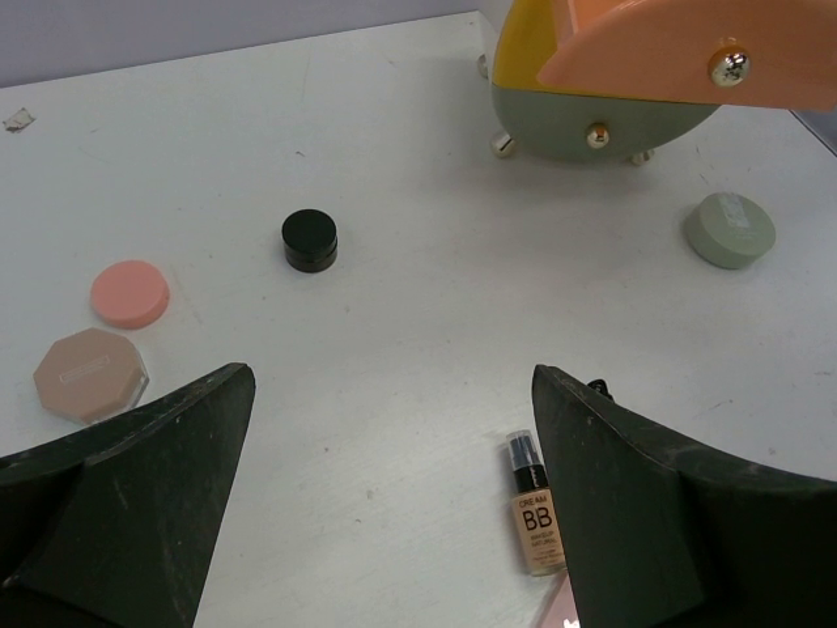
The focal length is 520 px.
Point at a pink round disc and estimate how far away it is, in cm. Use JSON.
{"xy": [128, 293], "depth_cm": 40.0}
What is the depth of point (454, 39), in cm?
61.7
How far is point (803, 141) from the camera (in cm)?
60.3
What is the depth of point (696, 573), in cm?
6.5
